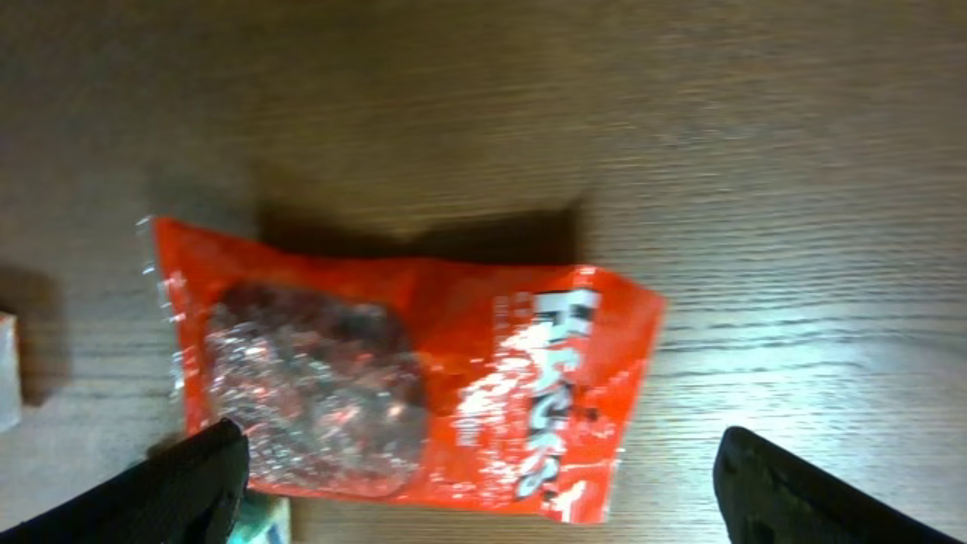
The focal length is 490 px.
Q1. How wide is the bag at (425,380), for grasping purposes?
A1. ~8.5 centimeters

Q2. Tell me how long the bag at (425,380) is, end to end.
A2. ~15.0 centimeters

